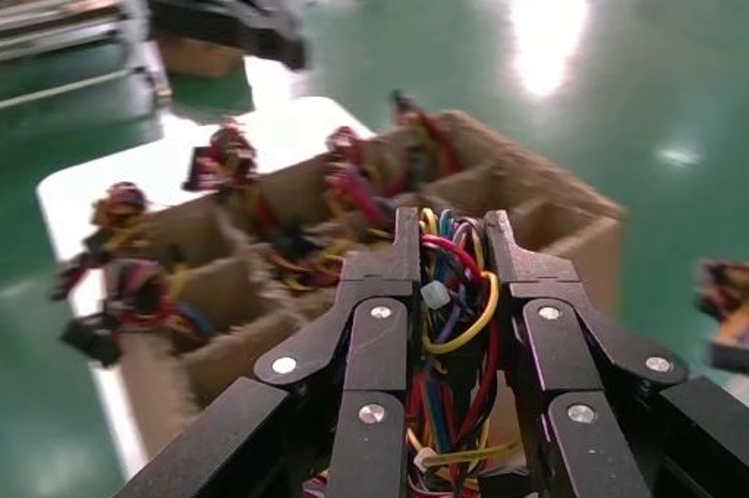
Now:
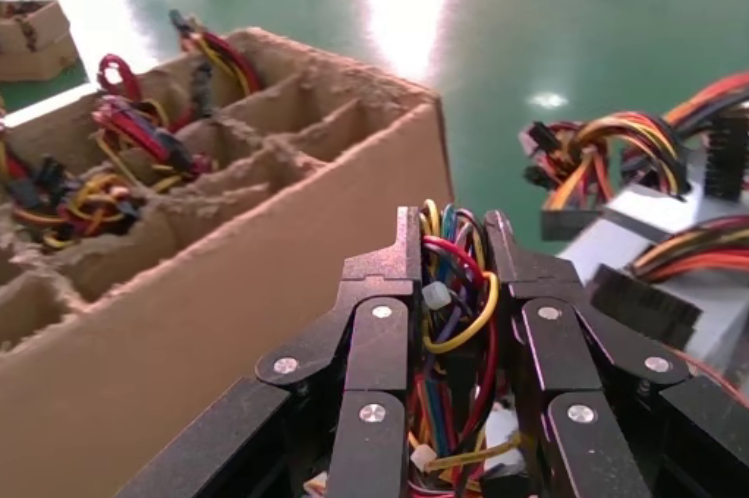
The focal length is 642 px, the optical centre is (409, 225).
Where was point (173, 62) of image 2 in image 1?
[389, 134]
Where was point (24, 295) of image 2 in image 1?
[277, 329]
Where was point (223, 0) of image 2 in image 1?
[376, 19]
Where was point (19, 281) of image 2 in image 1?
[274, 317]
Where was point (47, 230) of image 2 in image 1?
[291, 274]
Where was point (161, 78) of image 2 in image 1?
[378, 146]
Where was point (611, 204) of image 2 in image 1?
out of view
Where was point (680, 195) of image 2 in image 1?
out of view
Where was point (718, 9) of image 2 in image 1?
out of view
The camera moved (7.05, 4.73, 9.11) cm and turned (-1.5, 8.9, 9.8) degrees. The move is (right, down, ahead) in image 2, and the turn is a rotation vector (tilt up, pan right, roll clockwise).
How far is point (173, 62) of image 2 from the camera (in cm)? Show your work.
Match in image 1: (389, 134)
Lens distortion: small
With the camera's turn undone = (389, 134) rotated by (1.5, -8.9, -9.8) degrees = (271, 128)
Disparity in x = 271 - 173 = 98 px
Pixels from centre = 271 - 409 = -138 px
Depth = (focal length · move right - pixels from centre · move ahead) / disparity = (642 · 7.05 - (-138) · 9.11) / 98 = (4526.1 - (-1257.18)) / 98 = 5783.28 / 98 = 59.0 cm
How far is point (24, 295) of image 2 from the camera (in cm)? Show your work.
Match in image 1: (277, 329)
Lens distortion: small
With the camera's turn undone = (277, 329) rotated by (1.5, -8.9, -9.8) degrees = (190, 346)
Disparity in x = 190 - 24 = 166 px
Pixels from centre = 190 - 409 = -219 px
Depth = (focal length · move right - pixels from centre · move ahead) / disparity = (642 · 7.05 - (-219) · 9.11) / 166 = (4526.1 - (-1995.09)) / 166 = 6521.19 / 166 = 39.3 cm
